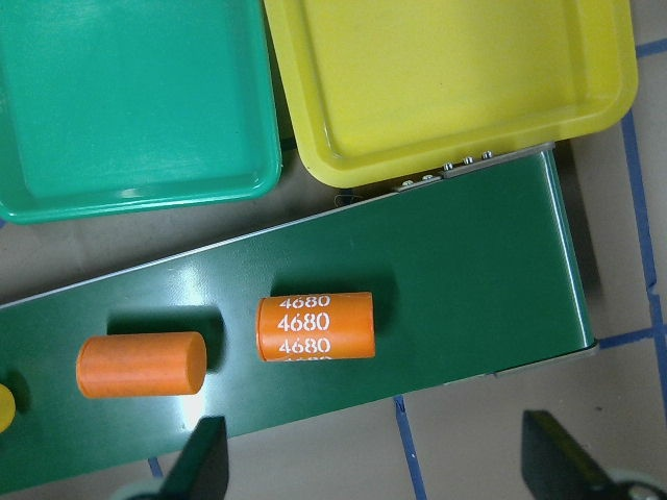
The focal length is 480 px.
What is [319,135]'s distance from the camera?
0.393 meters

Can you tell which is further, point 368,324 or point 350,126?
point 350,126

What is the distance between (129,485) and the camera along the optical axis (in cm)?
47.3

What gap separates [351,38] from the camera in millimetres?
397

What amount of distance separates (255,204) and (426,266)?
0.161 metres

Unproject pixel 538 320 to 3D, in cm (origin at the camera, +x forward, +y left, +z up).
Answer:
(35.8, -15.0, -5.2)

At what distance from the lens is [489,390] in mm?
441

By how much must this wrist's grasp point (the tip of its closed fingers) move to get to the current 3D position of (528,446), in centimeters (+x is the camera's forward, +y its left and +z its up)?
(-1.9, -4.4, 0.1)

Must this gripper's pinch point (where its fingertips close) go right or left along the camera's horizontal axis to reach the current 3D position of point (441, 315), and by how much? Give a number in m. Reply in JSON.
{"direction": "right", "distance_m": 0.067}

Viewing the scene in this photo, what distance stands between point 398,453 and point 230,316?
215mm

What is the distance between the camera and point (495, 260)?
1.163 feet

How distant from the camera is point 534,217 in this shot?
34.9 centimetres

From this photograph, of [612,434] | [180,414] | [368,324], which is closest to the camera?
[368,324]

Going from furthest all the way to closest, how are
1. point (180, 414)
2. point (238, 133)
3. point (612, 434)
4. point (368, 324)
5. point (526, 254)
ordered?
point (612, 434) > point (238, 133) > point (180, 414) > point (526, 254) > point (368, 324)

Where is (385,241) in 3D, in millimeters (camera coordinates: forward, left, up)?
(356, -36, 7)

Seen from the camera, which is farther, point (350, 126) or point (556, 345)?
point (350, 126)

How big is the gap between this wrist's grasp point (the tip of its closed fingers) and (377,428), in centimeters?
31.3

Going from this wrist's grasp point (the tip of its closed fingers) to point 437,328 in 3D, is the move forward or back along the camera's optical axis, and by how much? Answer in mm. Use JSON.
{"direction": "forward", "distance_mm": 203}

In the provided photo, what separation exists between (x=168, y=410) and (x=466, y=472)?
0.278 meters

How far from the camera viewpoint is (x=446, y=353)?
0.365 m

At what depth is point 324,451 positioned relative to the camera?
1.503 ft

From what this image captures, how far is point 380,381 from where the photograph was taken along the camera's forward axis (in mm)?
370

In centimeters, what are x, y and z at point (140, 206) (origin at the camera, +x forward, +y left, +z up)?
(40.4, 16.3, 3.6)

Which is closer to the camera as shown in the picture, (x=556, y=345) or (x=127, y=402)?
(x=556, y=345)

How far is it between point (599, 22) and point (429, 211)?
20.1cm

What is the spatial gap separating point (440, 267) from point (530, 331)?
83mm
